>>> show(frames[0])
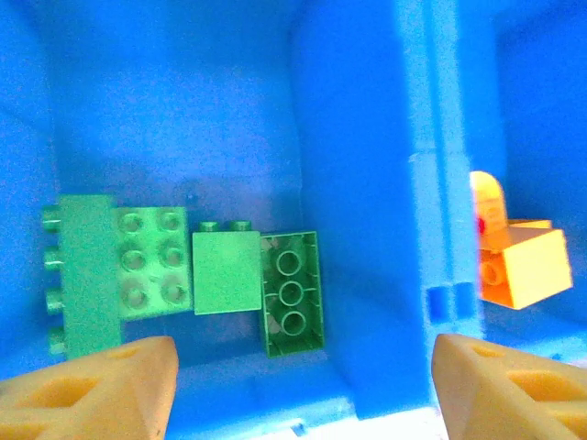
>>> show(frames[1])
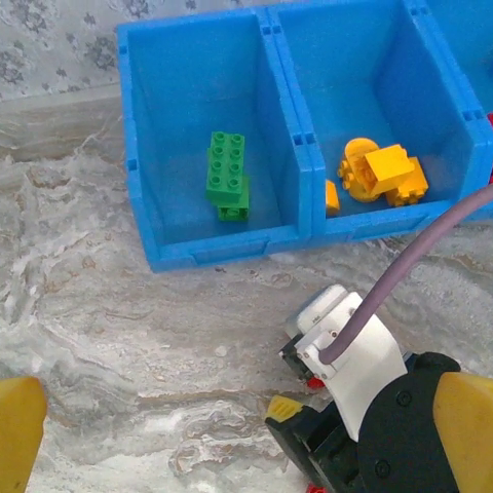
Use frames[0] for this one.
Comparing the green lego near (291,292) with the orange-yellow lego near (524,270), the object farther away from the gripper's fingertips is the orange-yellow lego.
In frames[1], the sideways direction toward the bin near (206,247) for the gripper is left.
